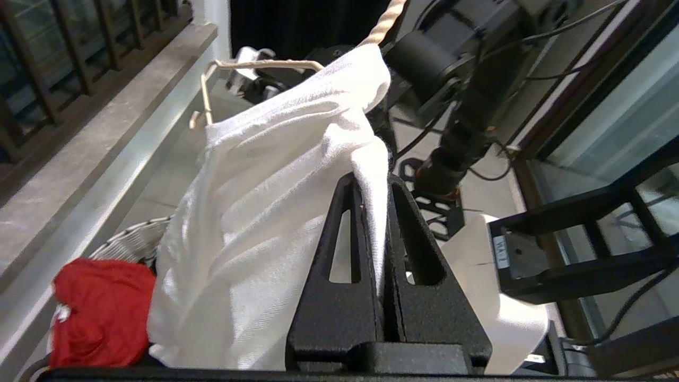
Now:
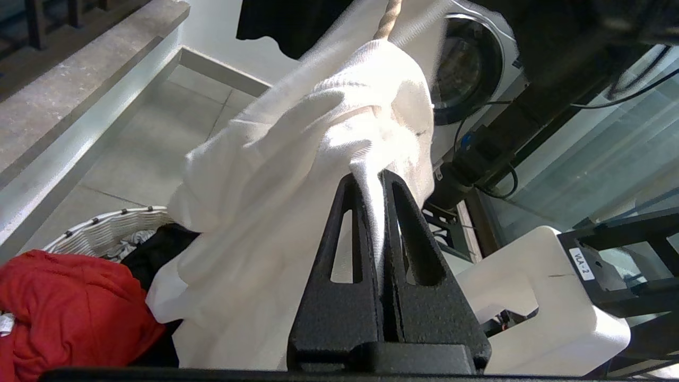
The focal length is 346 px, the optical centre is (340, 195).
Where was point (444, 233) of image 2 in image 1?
[443, 219]
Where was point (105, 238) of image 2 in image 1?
[140, 244]
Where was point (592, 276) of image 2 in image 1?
[507, 264]
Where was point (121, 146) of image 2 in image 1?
[171, 161]
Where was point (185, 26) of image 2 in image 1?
[218, 44]
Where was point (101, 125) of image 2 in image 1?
[152, 146]
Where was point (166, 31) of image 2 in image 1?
[196, 54]
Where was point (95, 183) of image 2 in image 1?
[152, 195]
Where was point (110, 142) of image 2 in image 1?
[163, 159]
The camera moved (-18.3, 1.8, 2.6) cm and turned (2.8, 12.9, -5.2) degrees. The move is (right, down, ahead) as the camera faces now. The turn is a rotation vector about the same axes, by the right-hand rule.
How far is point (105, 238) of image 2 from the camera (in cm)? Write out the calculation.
In image 1: (140, 244)
Lens distortion: small
With the camera's turn undone = (140, 244) rotated by (-2.8, -12.9, 5.2) degrees = (10, 246)
Disparity in x = 10 - 105 = -95 px
Pixels from centre = 10 - 340 = -330 px
Depth = (focal length * move right - pixels from centre * move ahead) / disparity = (346 * (-18.3) - (-330) * 2.6) / (-95) = (-6331.8 - (-858)) / (-95) = -5473.8 / (-95) = 57.6 cm
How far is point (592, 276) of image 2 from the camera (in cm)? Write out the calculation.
In image 1: (507, 264)
Lens distortion: small
With the camera's turn undone = (507, 264) rotated by (-2.8, -12.9, 5.2) degrees = (413, 287)
Disparity in x = 413 - 592 = -179 px
Pixels from centre = 413 - 340 = 73 px
Depth = (focal length * move right - pixels from centre * move ahead) / disparity = (346 * (-18.3) - 73 * 2.6) / (-179) = (-6331.8 - 189.8) / (-179) = -6521.6 / (-179) = 36.4 cm
